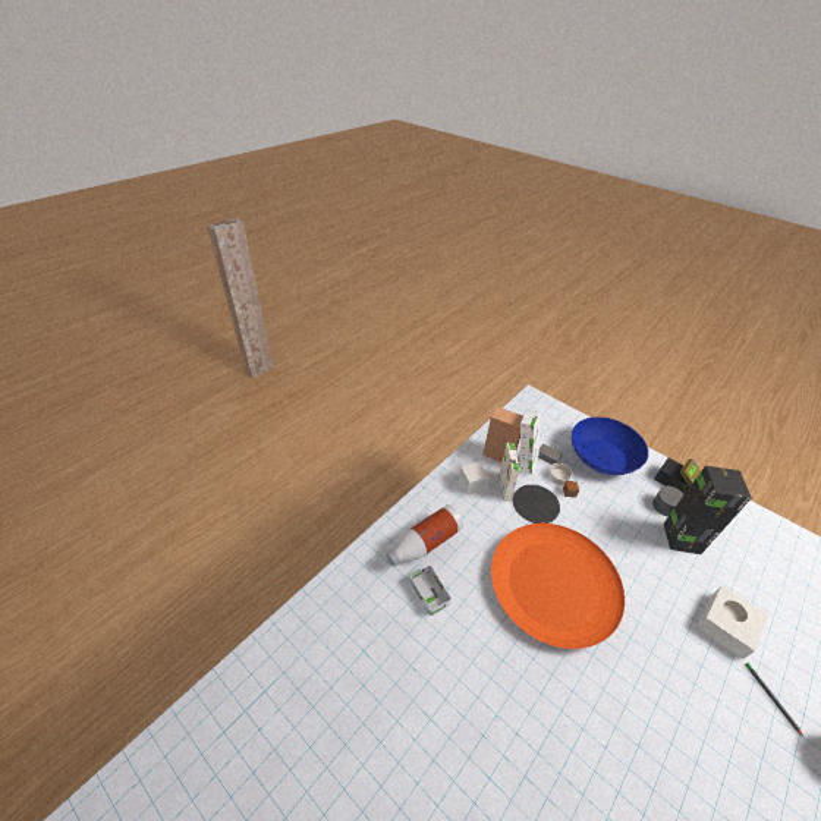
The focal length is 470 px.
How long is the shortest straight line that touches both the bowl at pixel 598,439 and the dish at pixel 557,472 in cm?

3 cm

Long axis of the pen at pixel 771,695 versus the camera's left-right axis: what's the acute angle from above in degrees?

72°

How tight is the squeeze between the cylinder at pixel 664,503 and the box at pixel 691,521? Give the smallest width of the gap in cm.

2 cm

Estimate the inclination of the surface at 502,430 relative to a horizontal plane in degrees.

89°

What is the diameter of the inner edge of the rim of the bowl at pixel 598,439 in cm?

18 cm

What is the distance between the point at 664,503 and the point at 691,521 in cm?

11 cm

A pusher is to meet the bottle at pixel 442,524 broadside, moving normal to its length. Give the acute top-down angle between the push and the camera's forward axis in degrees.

38°

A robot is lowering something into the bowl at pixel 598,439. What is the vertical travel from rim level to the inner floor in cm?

5 cm

